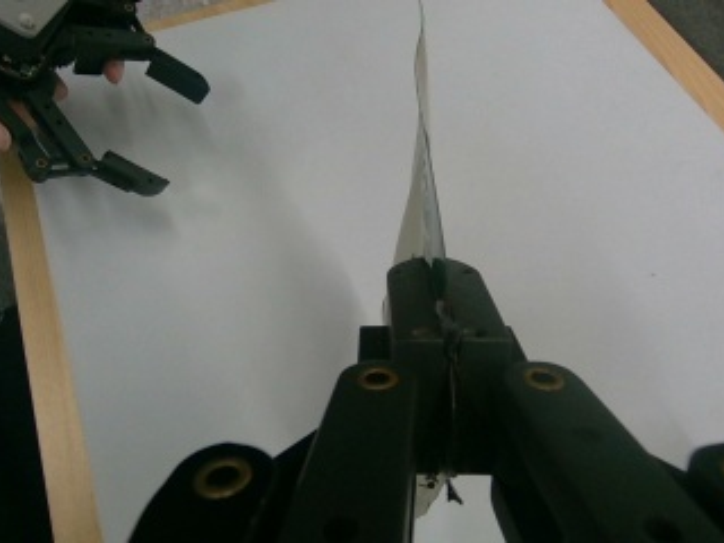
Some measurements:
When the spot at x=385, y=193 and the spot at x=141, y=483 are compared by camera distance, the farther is the spot at x=385, y=193.
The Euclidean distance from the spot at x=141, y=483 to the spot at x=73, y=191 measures 20.8 cm.
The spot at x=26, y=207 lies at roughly 35.8 cm from the camera.
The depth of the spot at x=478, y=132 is 37.4 cm.
